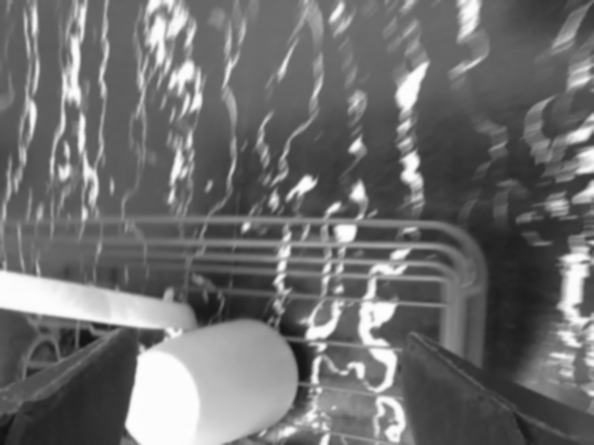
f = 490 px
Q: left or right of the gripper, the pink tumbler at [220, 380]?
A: left
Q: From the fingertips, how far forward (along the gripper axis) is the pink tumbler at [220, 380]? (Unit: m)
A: 0.042 metres
